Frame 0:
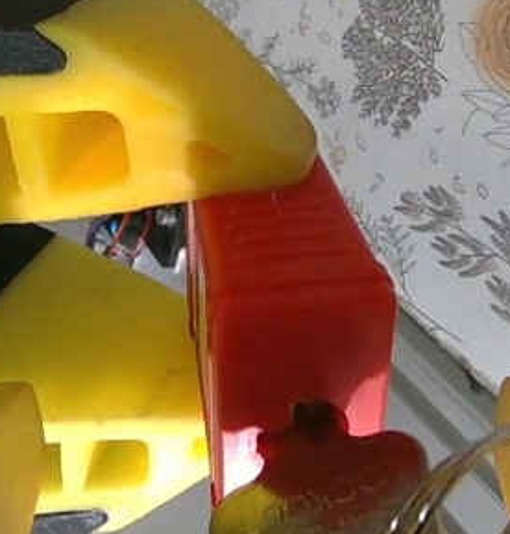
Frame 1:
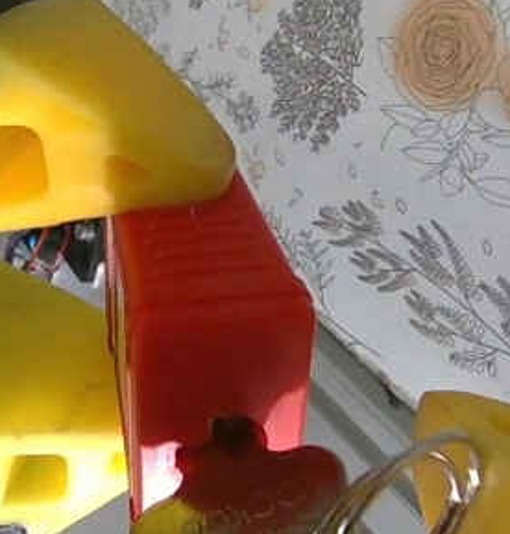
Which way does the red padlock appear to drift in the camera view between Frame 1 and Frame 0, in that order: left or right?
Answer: Right.
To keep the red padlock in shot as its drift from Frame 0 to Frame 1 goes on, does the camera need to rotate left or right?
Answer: Left.
